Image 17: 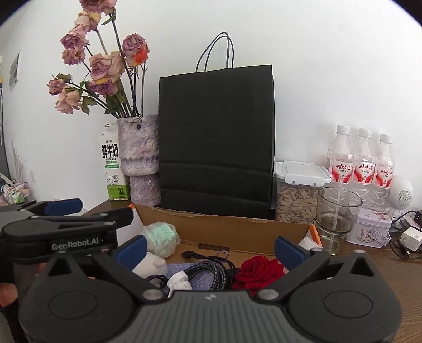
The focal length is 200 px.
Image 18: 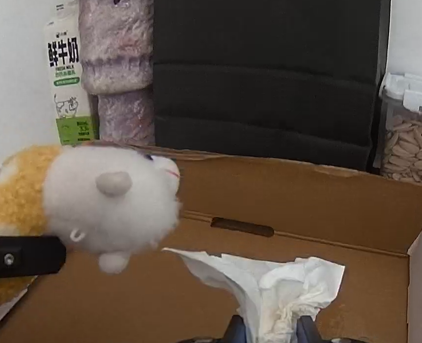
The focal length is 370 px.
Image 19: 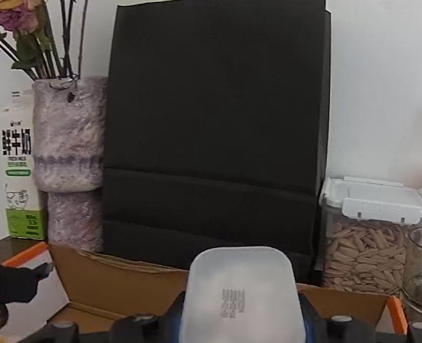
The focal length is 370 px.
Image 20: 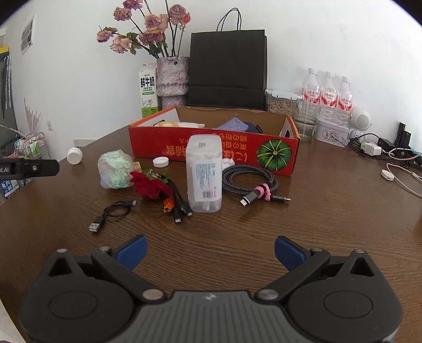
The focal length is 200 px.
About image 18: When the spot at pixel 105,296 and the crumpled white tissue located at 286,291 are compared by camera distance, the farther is the spot at pixel 105,296.
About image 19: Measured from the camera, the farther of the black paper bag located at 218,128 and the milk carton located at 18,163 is the milk carton.
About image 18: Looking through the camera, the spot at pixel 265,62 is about 35.4 centimetres away.
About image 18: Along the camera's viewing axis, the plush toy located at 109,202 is 15.1 centimetres out.
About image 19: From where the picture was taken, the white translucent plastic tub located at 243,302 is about 10.7 centimetres away.
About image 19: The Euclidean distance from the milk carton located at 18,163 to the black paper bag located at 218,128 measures 33.4 centimetres.
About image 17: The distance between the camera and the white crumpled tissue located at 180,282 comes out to 22.7 centimetres.
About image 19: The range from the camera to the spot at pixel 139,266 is 31.6 centimetres.
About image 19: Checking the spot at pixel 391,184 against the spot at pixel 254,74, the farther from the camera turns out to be the spot at pixel 391,184.
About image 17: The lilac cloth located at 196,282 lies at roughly 23.5 centimetres from the camera.
